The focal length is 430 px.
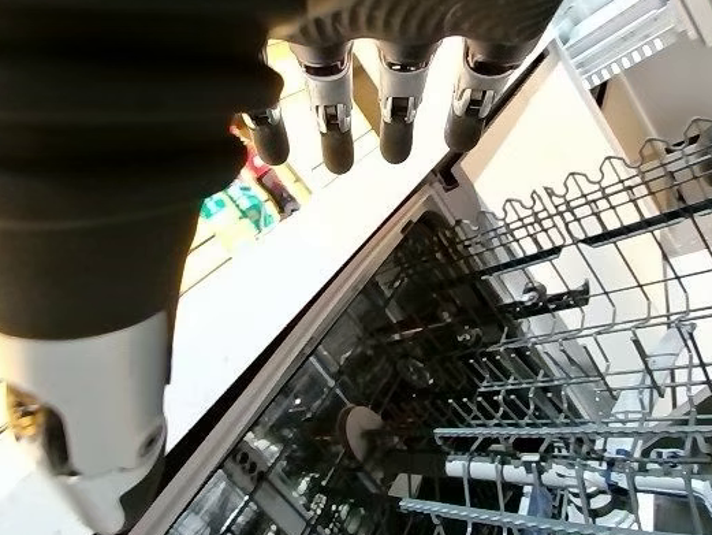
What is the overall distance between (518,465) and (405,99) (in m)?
0.328

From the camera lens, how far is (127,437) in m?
0.076

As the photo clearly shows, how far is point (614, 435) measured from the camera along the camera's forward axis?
1.054ft

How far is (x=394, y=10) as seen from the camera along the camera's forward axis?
0.252ft

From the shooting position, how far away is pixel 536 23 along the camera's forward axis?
8.9 centimetres

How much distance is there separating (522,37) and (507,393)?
0.449 metres

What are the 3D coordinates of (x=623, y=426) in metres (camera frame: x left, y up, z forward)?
(-0.218, -0.130, 0.361)

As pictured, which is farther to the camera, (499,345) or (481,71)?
(499,345)

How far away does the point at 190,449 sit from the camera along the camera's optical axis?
10.10 inches

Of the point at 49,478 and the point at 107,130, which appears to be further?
the point at 49,478

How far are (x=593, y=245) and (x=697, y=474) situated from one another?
0.234 m

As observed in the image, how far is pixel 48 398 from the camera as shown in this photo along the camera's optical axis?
2.59 inches

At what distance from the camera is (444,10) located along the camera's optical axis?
0.079 metres

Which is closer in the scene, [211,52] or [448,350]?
[211,52]

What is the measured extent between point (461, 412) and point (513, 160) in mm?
386

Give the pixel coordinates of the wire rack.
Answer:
(584, 329)

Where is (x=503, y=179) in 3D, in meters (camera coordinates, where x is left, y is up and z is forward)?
(-0.204, 0.121, 0.605)

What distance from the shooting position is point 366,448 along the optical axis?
17.94 inches
